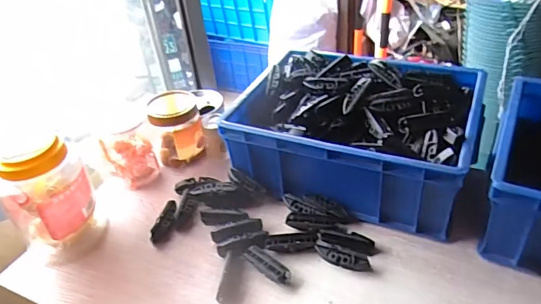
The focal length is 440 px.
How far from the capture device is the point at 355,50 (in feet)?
6.967

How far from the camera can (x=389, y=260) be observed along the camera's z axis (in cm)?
56.6

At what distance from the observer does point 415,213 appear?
577 mm

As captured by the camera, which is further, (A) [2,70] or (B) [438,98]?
(A) [2,70]

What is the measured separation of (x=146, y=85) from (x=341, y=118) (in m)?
1.020

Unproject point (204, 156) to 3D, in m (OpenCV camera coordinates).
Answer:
(-0.118, 0.008, 0.779)

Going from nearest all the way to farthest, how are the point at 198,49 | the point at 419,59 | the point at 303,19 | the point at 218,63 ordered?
the point at 198,49 < the point at 419,59 < the point at 303,19 < the point at 218,63

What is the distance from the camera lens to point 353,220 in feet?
2.029

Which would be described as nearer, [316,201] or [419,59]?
[316,201]

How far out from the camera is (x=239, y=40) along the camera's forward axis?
2.472 meters

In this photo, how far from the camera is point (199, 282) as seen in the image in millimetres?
562

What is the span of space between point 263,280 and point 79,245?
10.51 inches

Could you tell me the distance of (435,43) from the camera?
1.777 metres

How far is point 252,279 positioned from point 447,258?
25.2cm

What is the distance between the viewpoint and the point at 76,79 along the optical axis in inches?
53.69

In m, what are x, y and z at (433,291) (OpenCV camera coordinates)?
(0.195, 0.167, 0.527)

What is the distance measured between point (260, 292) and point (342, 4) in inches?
69.33

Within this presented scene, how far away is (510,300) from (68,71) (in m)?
1.297

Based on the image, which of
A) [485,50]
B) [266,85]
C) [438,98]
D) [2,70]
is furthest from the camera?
[485,50]

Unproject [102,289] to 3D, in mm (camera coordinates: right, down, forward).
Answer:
(-218, 179, 570)

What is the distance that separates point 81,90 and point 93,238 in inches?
34.70

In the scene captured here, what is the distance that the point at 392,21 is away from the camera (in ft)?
6.411

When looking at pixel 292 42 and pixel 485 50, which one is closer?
pixel 485 50
